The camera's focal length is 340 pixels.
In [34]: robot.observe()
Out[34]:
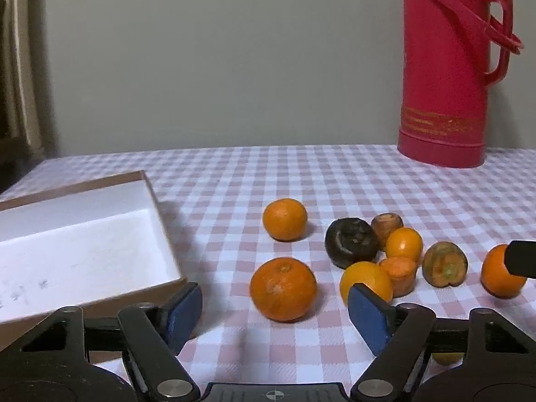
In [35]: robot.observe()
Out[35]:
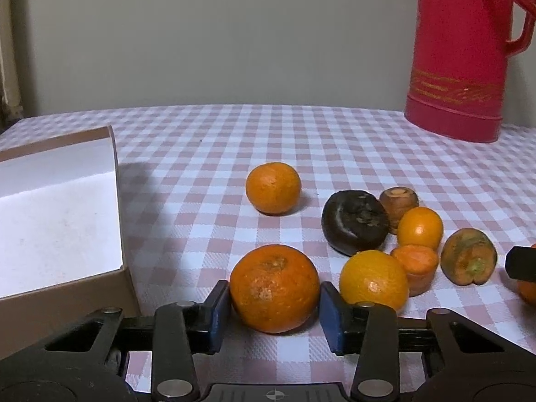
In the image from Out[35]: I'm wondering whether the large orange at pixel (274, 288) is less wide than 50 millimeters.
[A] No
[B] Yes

B

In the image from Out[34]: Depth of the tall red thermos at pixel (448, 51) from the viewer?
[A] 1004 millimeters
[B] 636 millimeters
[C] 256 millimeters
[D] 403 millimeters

D

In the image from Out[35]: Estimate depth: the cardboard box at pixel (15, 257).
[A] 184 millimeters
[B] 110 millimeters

A

